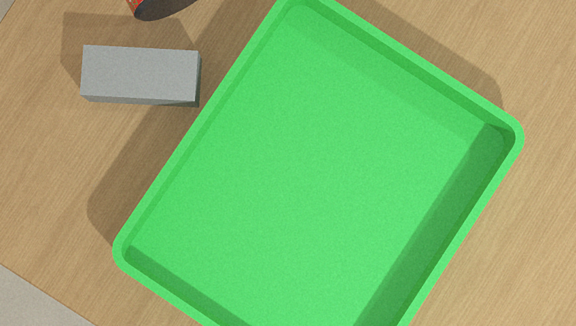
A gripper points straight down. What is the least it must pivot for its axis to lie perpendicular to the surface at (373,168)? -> 0°
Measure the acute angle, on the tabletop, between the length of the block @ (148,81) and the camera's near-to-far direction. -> 88°
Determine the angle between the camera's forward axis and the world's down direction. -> 5°
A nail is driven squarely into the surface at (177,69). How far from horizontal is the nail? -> 90°
